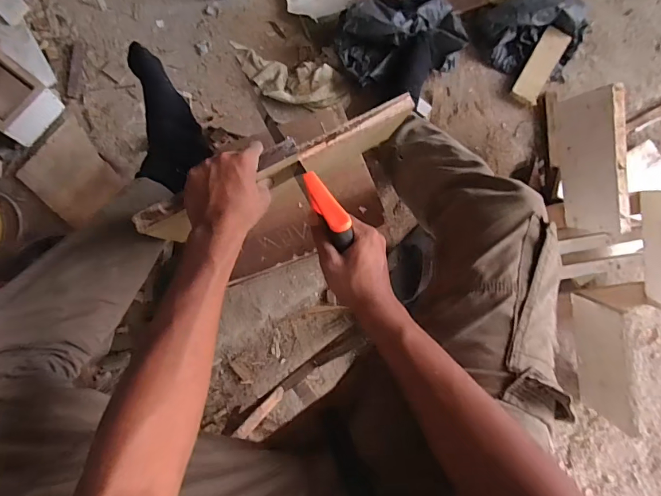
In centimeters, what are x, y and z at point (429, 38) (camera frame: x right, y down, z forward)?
(19.9, -43.0, 86.3)

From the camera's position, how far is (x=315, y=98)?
0.895 meters

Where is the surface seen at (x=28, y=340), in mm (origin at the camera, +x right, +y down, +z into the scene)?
(-334, 102, 434)

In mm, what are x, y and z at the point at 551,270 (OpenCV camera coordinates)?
(240, 25, 475)

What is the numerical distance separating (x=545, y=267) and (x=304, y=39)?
29.02 inches

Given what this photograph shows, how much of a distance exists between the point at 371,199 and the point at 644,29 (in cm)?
84.3

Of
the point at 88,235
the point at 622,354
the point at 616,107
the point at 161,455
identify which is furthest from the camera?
the point at 622,354

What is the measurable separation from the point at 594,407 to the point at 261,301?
29.61 inches

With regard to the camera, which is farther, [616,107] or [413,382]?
[616,107]

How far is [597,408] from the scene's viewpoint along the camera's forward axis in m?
0.931

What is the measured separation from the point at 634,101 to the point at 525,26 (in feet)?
1.045

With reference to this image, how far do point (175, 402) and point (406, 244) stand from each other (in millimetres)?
656

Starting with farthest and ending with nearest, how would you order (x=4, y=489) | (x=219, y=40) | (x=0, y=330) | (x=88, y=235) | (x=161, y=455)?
(x=219, y=40)
(x=88, y=235)
(x=0, y=330)
(x=4, y=489)
(x=161, y=455)

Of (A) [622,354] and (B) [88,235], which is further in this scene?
(A) [622,354]

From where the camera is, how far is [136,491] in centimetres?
27.6

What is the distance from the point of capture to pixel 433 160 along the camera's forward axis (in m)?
0.659

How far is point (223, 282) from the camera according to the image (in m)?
0.400

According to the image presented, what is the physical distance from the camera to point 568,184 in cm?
88.8

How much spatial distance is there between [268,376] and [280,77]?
668mm

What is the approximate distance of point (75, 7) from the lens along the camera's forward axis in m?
0.897

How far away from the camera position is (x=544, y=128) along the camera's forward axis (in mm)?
960

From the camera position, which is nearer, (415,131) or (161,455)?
(161,455)

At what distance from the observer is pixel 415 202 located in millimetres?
677
